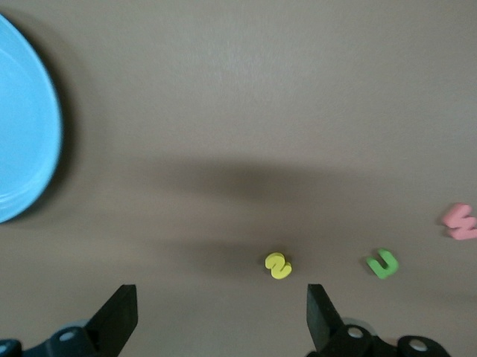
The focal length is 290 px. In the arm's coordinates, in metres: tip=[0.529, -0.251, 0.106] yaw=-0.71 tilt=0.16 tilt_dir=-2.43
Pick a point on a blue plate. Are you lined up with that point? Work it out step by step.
Blue plate: at (30, 117)
Where the gripper would land: (232, 217)
Error right in the picture ~ -0.176 m
Error up in the picture ~ 0.097 m
Picture right, in the arm's axes = (cos(yaw), sin(yaw)) = (cos(-0.71), sin(-0.71)) = (0.758, -0.652)
Picture up, in the arm's axes = (-sin(yaw), cos(yaw)) = (0.652, 0.758)
Move = error right * picture right + error up * picture up = -0.176 * (0.758, -0.652) + 0.097 * (0.652, 0.758) = (-0.070, 0.188) m
Goal = tip + move = (0.529, -0.251) + (-0.070, 0.188) = (0.459, -0.063) m
Length of the move = sqrt((-0.070)**2 + 0.188**2) = 0.201 m
Lined up (within 0.02 m)? 0.201 >= 0.02, so no
